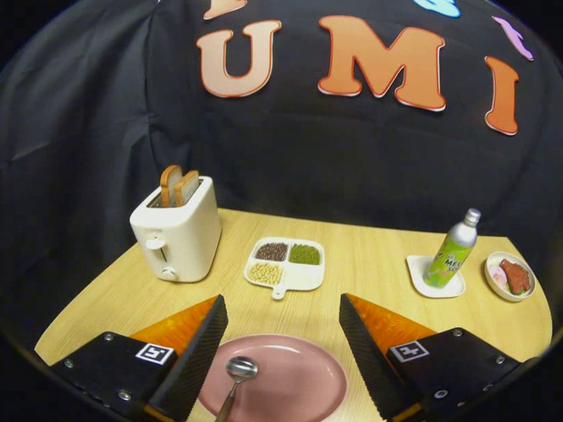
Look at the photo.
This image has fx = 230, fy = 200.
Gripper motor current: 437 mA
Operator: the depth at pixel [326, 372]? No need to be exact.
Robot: I'd estimate 0.23m.
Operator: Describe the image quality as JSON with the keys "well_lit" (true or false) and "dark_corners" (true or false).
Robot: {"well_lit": true, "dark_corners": true}
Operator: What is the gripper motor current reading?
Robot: The gripper motor current is 437 mA.
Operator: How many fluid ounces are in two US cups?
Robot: 16 fluid ounces
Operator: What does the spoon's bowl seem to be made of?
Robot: Shiny metal
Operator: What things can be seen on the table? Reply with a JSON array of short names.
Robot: ["toaster with bread", "divided dish with beans", "green bottle", "white tray", "bowl of food", "pink plate", "spoon"]
